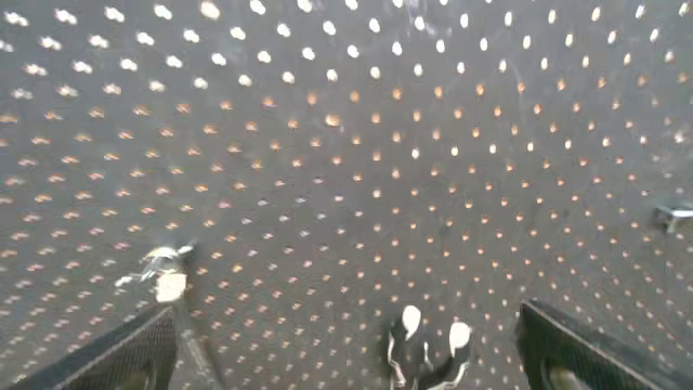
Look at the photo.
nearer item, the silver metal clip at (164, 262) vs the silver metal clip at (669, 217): the silver metal clip at (164, 262)
